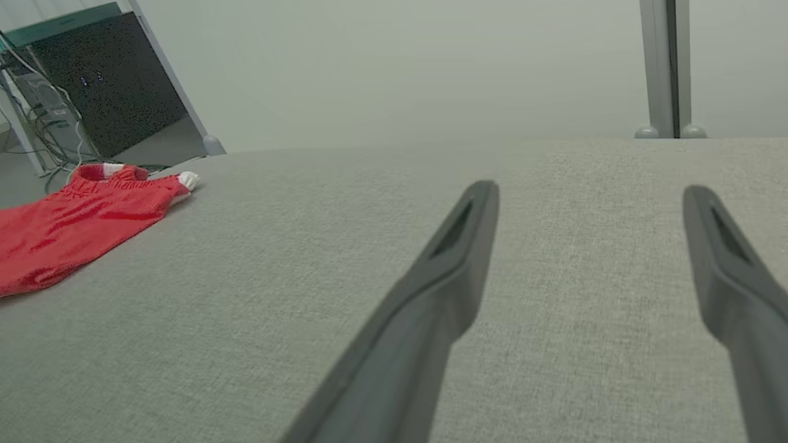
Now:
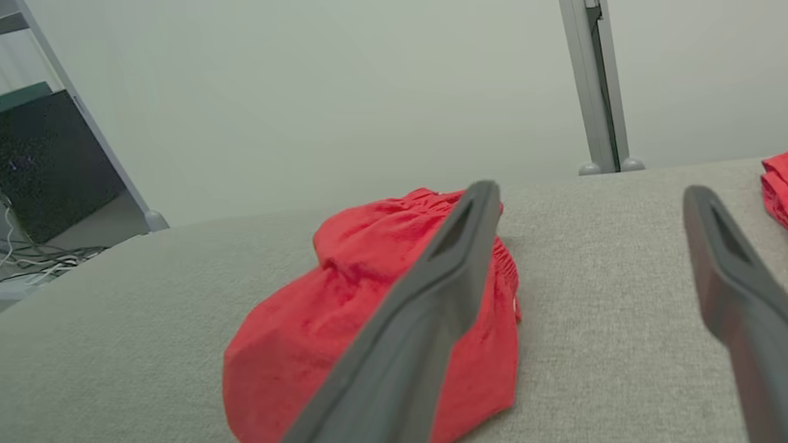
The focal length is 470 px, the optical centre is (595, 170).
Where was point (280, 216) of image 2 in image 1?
[333, 152]
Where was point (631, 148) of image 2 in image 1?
[694, 114]
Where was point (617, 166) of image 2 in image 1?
[676, 132]
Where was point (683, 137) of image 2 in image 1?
[753, 108]
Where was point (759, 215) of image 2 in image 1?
out of view
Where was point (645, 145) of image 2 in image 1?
[710, 113]
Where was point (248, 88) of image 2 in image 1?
[307, 20]
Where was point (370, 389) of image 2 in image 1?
on the gripper
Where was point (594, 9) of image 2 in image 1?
out of view
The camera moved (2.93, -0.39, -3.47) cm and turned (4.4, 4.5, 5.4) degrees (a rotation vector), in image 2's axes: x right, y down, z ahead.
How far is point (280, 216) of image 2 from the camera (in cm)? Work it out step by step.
Same point in image 1: (333, 152)
Lens distortion: small
Without the rotation = (333, 152) rotated by (-4.4, -4.5, -5.4) degrees = (283, 216)
Shift in x = 283 − 280 = 3 px, too small to triangulate
Depth by eye ≈ 52.7 cm
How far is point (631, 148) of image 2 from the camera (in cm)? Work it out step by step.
Same point in image 1: (694, 114)
Lens distortion: small
Without the rotation = (694, 114) rotated by (-4.4, -4.5, -5.4) degrees = (652, 144)
Shift in x = 652 − 631 = 21 px
Pixels from centre = 652 − 595 = 57 px
Depth = (focal length × move right − pixels from centre × move ahead) / shift = (470 × 2.93 − 57 × (-3.47)) / 21 = (1377.1 − (-197.79)) / 21 = 1574.89 / 21 = 75.0 cm
